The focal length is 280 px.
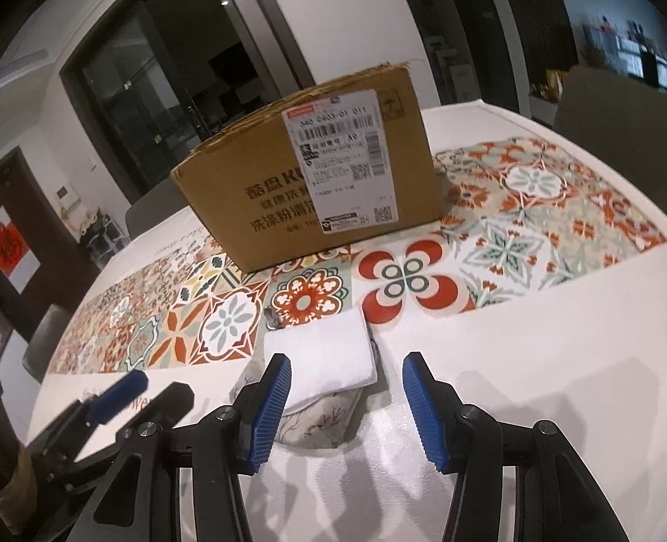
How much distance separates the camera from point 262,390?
3.59 inches

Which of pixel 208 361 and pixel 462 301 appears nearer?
pixel 462 301

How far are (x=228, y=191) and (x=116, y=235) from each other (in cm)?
222.4

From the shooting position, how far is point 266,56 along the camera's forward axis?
47.94 inches

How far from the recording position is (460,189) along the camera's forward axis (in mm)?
283

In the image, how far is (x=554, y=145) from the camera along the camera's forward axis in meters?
0.285

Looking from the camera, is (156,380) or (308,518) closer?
(308,518)

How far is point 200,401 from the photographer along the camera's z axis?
207 millimetres

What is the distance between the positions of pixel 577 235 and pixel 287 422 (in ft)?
0.905

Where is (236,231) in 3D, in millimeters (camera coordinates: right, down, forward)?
(-99, -41, 271)

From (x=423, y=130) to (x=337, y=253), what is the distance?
5.72 inches

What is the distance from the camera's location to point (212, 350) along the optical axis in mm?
250

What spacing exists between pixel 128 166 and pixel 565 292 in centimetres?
232.7

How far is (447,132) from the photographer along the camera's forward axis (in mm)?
424

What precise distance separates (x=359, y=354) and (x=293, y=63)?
148.0cm

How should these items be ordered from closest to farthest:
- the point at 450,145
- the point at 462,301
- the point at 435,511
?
the point at 435,511 → the point at 462,301 → the point at 450,145

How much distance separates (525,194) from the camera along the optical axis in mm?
236

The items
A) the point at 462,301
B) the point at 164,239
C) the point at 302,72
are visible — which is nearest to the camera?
the point at 462,301

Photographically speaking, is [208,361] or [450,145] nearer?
[208,361]

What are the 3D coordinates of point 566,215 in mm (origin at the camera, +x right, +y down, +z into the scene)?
(224, -58, 194)

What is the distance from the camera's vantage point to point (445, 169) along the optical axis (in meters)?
0.326

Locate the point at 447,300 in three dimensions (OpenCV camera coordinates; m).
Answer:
(0.083, 0.021, 0.189)

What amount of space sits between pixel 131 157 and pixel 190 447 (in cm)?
221.8
